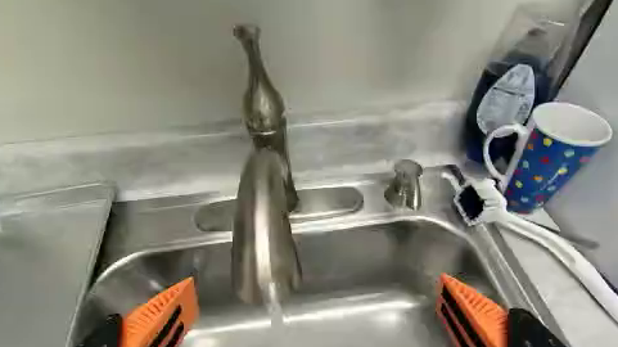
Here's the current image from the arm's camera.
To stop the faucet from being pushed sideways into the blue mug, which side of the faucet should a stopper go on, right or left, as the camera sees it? Right.
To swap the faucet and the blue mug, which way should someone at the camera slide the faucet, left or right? Right.
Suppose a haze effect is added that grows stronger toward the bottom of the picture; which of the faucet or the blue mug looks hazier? The faucet.
